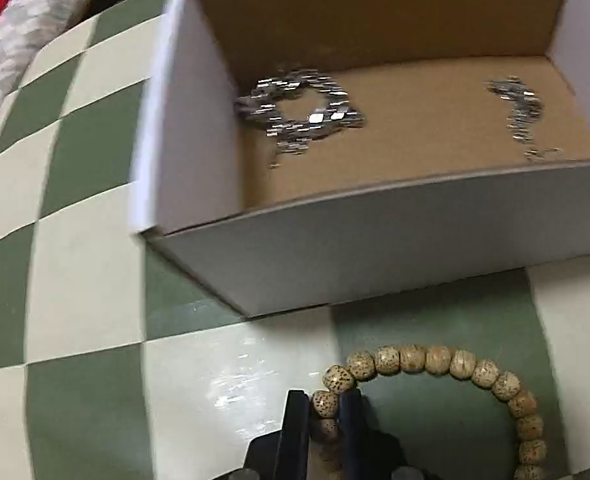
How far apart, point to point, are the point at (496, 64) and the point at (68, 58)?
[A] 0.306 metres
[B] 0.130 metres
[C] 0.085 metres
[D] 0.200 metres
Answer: [A]
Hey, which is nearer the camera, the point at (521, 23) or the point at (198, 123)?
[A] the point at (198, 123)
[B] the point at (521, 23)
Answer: [A]
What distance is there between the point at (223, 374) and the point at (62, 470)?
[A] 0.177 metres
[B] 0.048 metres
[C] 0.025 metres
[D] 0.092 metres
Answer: [D]
